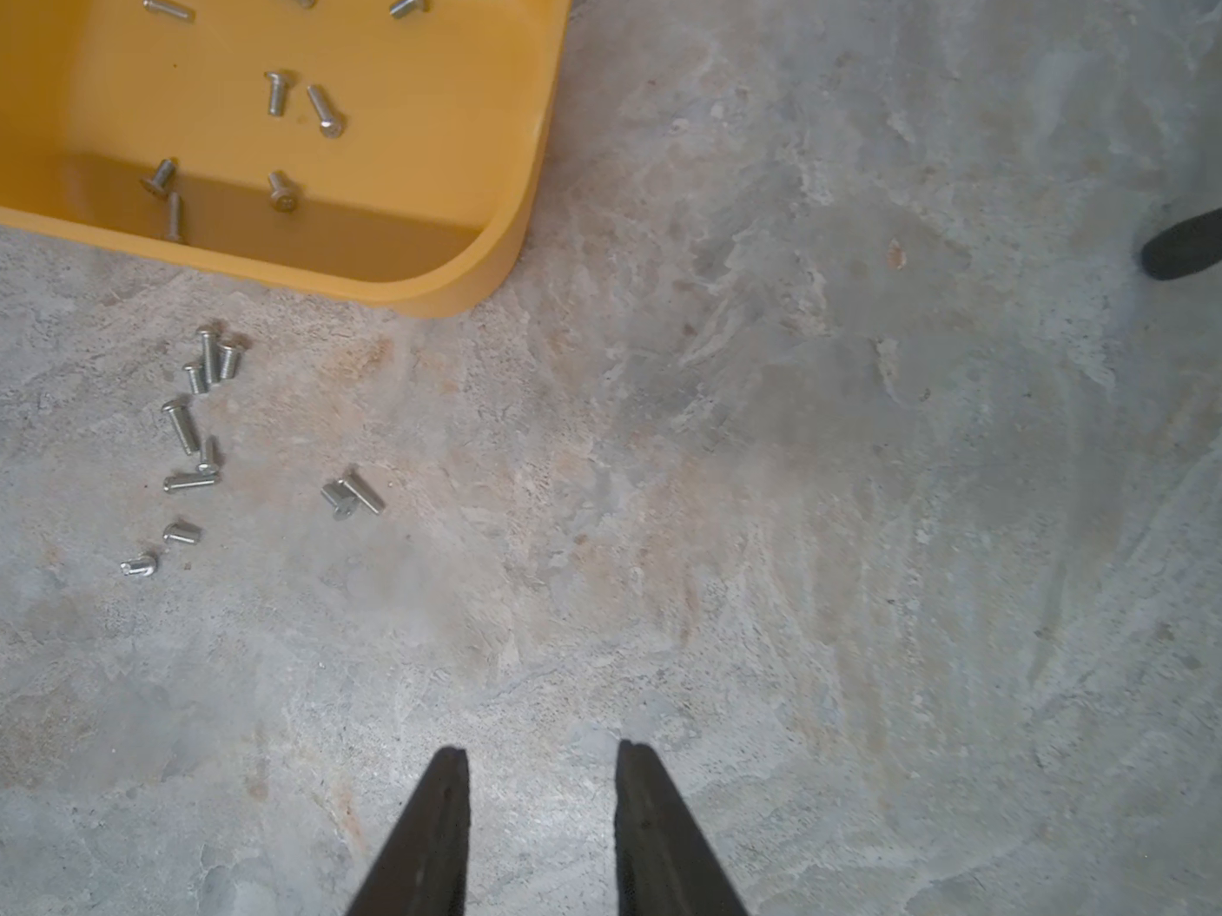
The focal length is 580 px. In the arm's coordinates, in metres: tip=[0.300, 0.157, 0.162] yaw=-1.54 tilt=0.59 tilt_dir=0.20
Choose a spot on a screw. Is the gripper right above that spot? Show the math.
Screw: pixel (333, 122)
Going straight down, the gripper lands at: (586, 613)
Error right in the image: about -0.111 m
Error up in the image: about 0.199 m
Image right, in the arm's axes = (cos(yaw), sin(yaw)) = (cos(-1.54), sin(-1.54)) = (0.031, -1.000)
Image up, in the arm's axes = (-sin(yaw), cos(yaw)) = (1.000, 0.031)
Move = error right * image right + error up * image up = -0.111 * (0.031, -1.000) + 0.199 * (1.000, 0.031) = (0.196, 0.117) m
New position = tip + move = (0.300, 0.157) + (0.196, 0.117) = (0.496, 0.274) m
Distance to move = sqrt(0.196^2 + 0.117^2) = 0.228 m
Lined up (within 0.02 m)? 0.228 >= 0.02, so no
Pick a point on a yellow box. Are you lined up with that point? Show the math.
Yellow box: pixel (55, 87)
Going straight down, the gripper lands at: (586, 613)
Error right in the image: about -0.242 m
Error up in the image: about 0.220 m
Image right, in the arm's axes = (cos(yaw), sin(yaw)) = (cos(-1.54), sin(-1.54)) = (0.031, -1.000)
Image up, in the arm's axes = (-sin(yaw), cos(yaw)) = (1.000, 0.031)
Move = error right * image right + error up * image up = -0.242 * (0.031, -1.000) + 0.220 * (1.000, 0.031) = (0.212, 0.249) m
New position = tip + move = (0.300, 0.157) + (0.212, 0.249) = (0.512, 0.406) m
Distance to move = sqrt(0.212^2 + 0.249^2) = 0.327 m
Lined up (within 0.02 m)? 0.327 >= 0.02, so no
